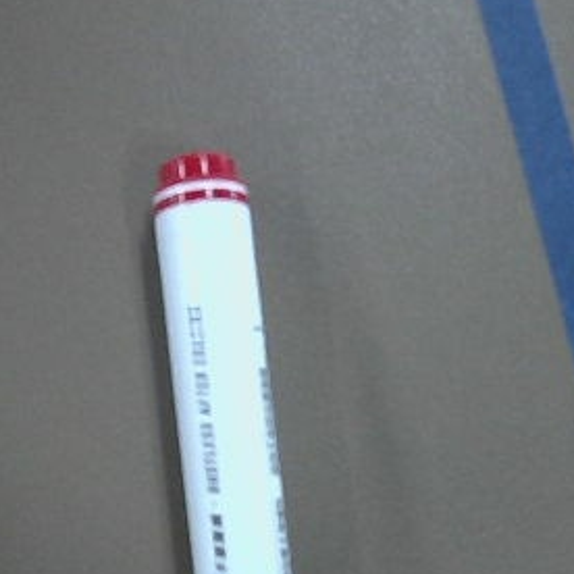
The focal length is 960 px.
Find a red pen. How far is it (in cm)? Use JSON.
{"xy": [238, 570], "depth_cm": 13.8}
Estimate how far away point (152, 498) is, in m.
0.153
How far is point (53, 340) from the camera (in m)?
0.155
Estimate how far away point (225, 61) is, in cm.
16.0
